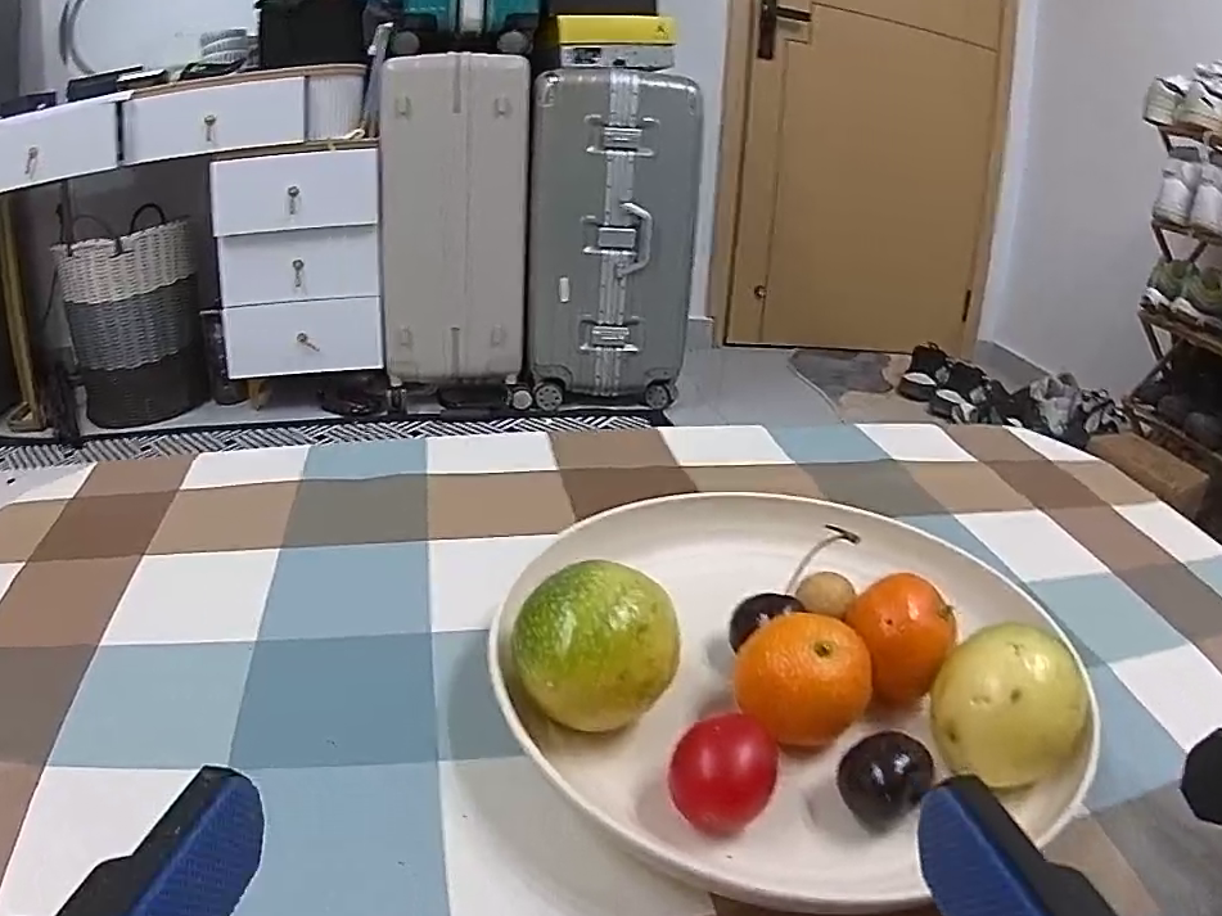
What's the distance to the large green fruit at column 594, row 636 from the camera position? Reply in plain English.
In this image, the depth of the large green fruit at column 594, row 636 is roughly 8.2 inches.
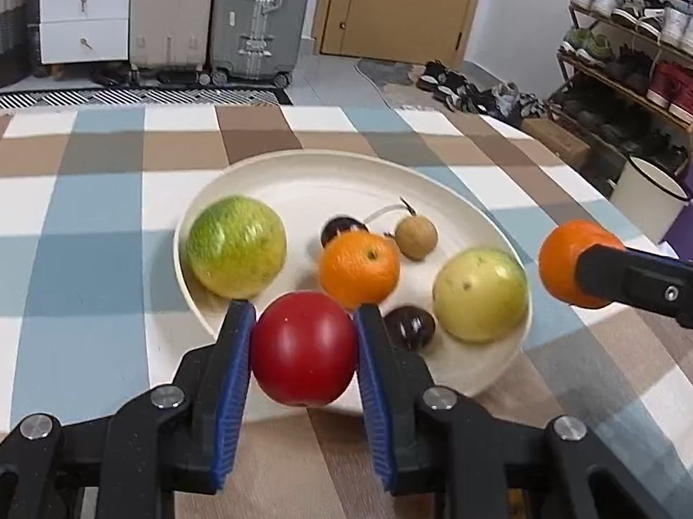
What's the distance to the white plate at column 309, row 186 from the camera position? Reply in plain English.
In this image, the depth of the white plate at column 309, row 186 is roughly 11.8 inches.
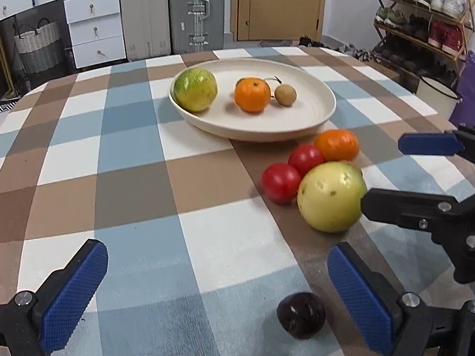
What's the distance to the yellow fruit at column 331, row 191 from the camera position? Reply in plain English.
In this image, the depth of the yellow fruit at column 331, row 191 is roughly 6.0 inches.
